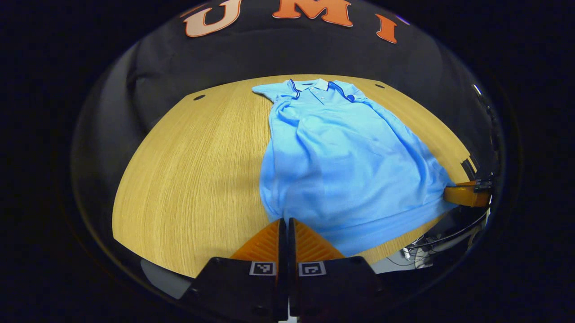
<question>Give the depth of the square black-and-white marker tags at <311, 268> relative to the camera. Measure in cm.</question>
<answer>6.0 cm</answer>
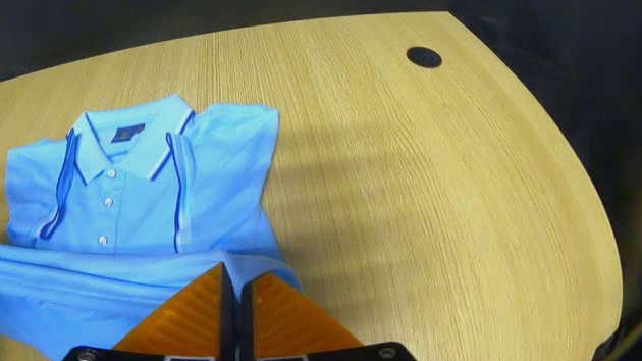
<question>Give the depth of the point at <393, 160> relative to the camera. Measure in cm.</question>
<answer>33.0 cm</answer>
